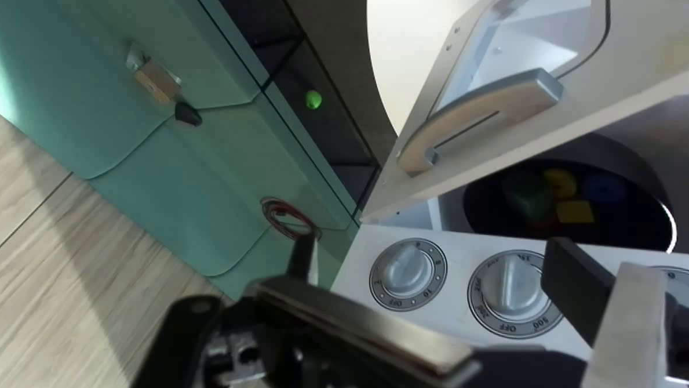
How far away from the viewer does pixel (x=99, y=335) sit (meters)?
Approximately 1.96 m.
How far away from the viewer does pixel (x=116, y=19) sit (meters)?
Approximately 1.47 m.
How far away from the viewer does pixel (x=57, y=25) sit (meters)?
Approximately 1.49 m.
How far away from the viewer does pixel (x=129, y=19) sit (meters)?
Approximately 1.45 m.
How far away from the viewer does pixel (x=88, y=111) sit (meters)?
Approximately 1.64 m.
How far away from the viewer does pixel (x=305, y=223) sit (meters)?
Approximately 2.13 m.
